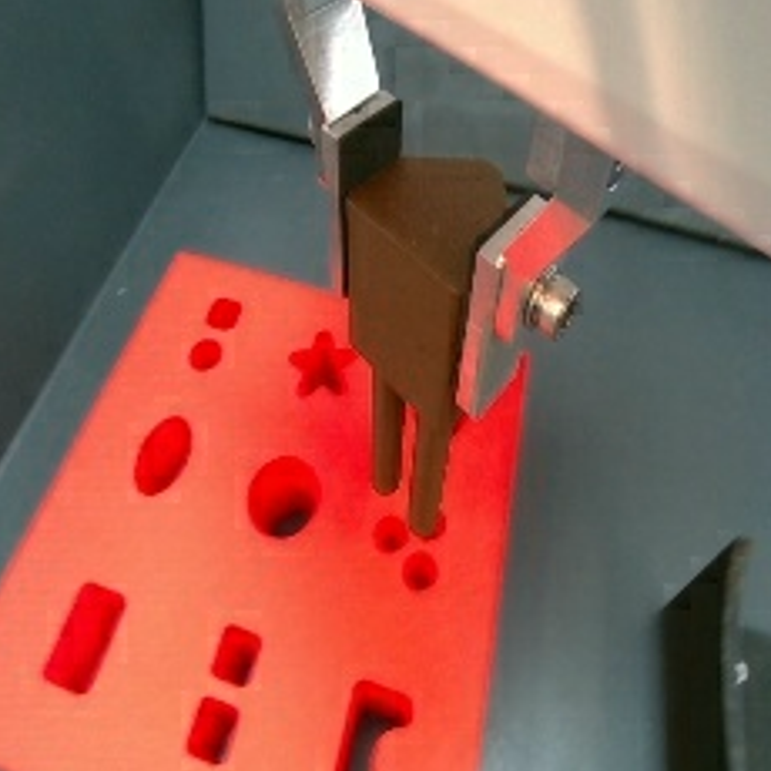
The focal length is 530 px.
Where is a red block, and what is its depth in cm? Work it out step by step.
Location: (196, 631)
Edge pixels: (29, 533), (498, 590)
Size in the image = √((498 - 29)² + (590 - 533)²) = 472 px
Physical size ≈ 23.1 cm
Distance = focal length · physical size / size in the image = 530 · 23.1 / 472 = 25.9 cm
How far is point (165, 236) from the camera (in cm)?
41.7
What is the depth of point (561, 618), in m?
0.293
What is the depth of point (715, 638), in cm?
23.5
